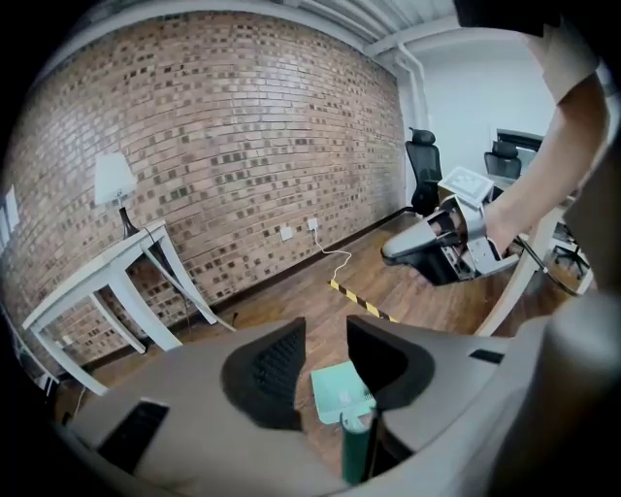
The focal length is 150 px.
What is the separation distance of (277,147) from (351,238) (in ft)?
3.683

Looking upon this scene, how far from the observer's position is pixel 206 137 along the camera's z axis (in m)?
0.596

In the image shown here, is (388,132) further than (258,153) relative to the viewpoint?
Yes

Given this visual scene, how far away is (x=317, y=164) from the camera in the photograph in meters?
1.076

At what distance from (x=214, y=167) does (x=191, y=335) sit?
1100 mm

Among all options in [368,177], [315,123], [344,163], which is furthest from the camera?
[368,177]

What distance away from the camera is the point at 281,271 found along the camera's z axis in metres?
1.158

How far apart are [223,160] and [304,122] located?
64.5 centimetres

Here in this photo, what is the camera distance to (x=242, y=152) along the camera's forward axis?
0.749 metres

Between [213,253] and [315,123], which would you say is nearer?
[213,253]

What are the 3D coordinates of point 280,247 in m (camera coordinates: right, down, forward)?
(-0.265, 0.014, 1.097)

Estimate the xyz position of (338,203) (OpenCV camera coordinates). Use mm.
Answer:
(209, -388, 1314)

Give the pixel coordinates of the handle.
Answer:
[355,447]

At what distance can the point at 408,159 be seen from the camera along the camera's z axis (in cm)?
184.2

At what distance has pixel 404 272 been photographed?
1.020 m

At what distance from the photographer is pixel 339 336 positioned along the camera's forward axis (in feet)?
2.257

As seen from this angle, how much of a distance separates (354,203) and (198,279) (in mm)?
1484

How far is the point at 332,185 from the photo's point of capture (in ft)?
4.003
